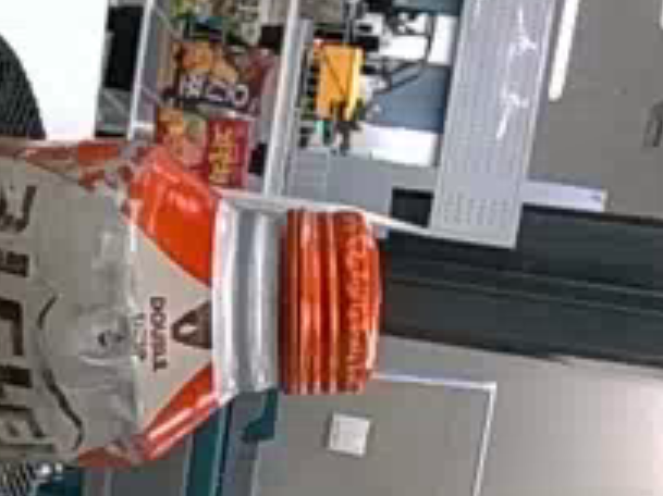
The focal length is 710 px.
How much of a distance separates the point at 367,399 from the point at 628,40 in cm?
379.4

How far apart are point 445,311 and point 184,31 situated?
845mm

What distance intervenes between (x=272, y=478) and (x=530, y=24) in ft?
5.326

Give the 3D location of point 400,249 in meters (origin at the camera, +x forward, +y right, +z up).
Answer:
(1.579, 0.149, -0.006)

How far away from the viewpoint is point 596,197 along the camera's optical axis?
2.249m

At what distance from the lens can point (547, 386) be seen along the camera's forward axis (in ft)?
7.642

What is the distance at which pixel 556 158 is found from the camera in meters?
6.033

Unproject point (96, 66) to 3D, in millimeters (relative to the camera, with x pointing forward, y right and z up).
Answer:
(753, -250, 191)

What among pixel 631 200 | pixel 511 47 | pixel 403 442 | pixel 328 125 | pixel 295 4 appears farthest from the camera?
pixel 328 125

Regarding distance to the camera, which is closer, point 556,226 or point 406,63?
point 556,226

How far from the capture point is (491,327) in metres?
1.651

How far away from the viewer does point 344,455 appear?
2.357 m

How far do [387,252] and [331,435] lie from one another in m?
1.014

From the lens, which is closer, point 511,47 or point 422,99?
point 511,47

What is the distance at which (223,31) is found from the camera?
155.6cm

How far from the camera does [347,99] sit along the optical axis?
8.267 meters

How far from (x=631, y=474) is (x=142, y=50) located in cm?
200.6

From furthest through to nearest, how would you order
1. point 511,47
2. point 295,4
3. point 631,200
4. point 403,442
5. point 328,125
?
point 328,125, point 631,200, point 403,442, point 511,47, point 295,4

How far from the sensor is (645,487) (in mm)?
2323

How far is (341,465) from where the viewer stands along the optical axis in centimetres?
235.8

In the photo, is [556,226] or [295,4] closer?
[295,4]

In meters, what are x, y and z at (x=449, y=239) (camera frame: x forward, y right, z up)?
(1.607, 0.261, 0.016)

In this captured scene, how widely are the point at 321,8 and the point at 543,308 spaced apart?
819 millimetres
